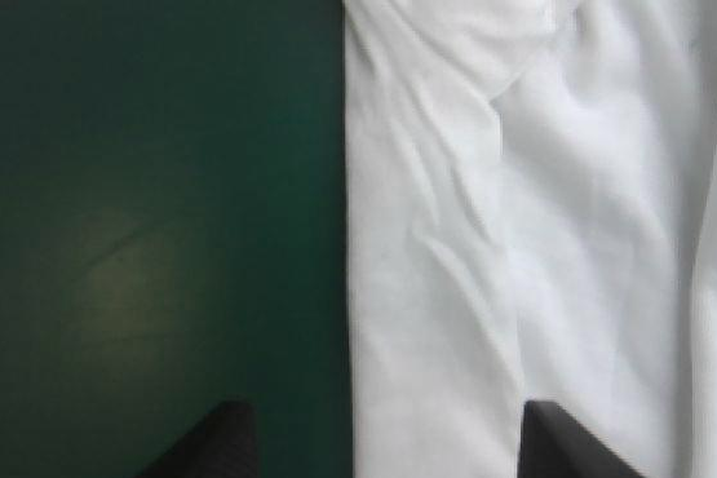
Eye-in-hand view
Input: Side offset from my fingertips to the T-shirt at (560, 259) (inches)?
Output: right 1.9 inches
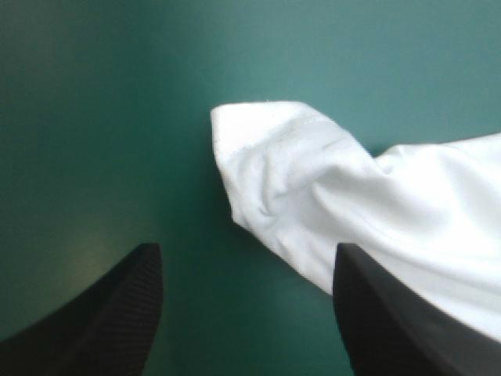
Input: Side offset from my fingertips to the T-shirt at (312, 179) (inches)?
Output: right 1.1 inches
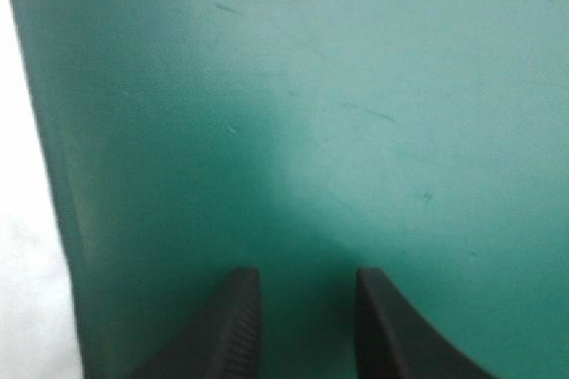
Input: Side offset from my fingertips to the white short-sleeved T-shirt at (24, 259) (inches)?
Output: left 2.6 inches
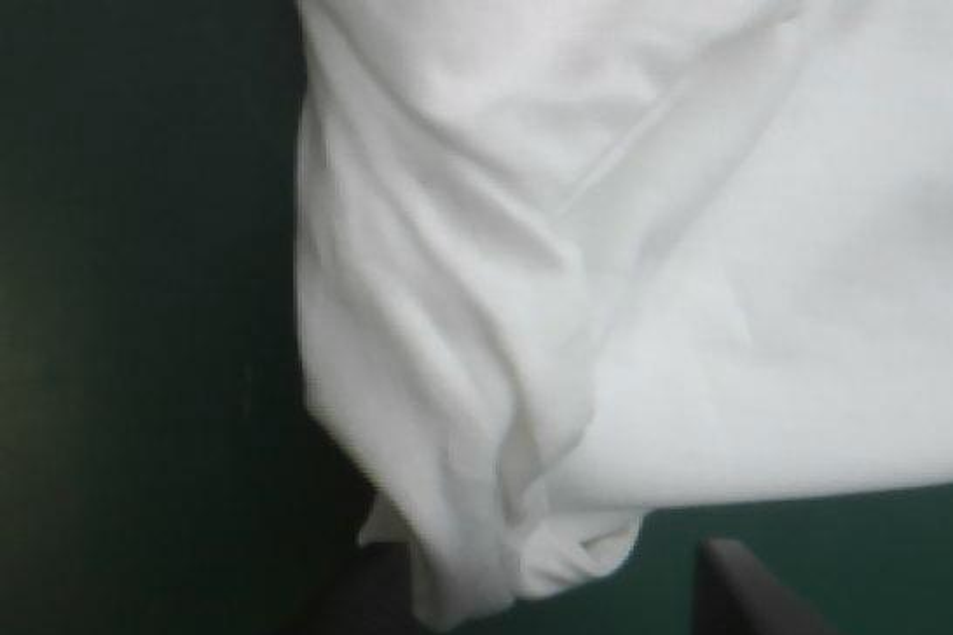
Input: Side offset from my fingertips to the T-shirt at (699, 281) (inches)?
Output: right 1.0 inches
